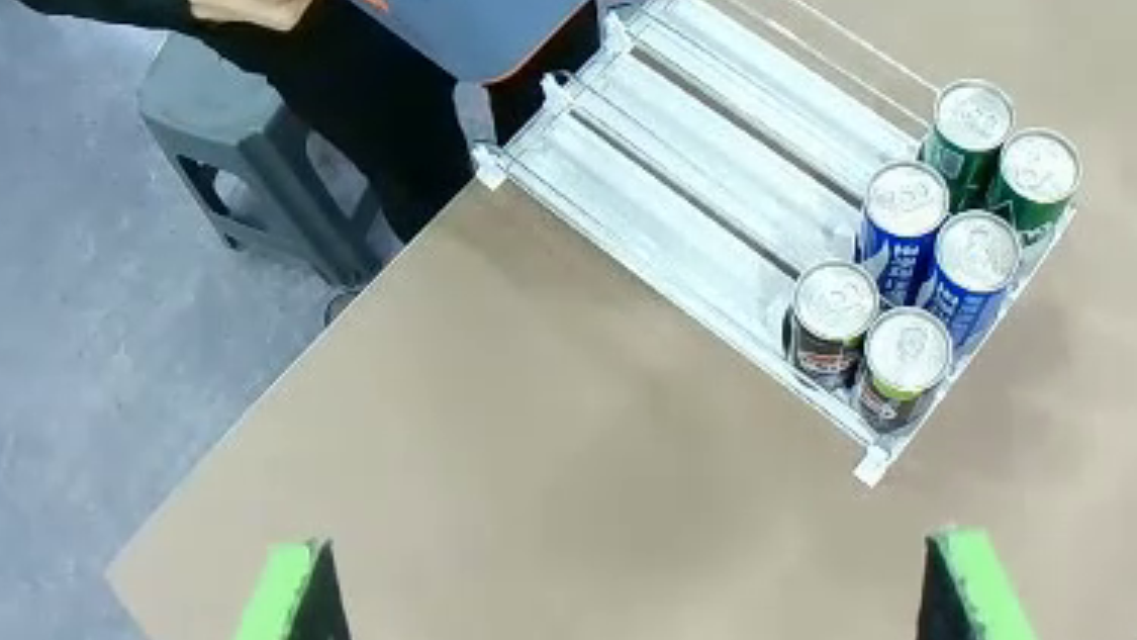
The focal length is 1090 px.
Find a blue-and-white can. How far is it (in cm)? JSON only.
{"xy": [905, 216], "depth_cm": 63.9}
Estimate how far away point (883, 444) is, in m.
0.71
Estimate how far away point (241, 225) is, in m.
1.80
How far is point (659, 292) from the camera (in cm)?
78.9
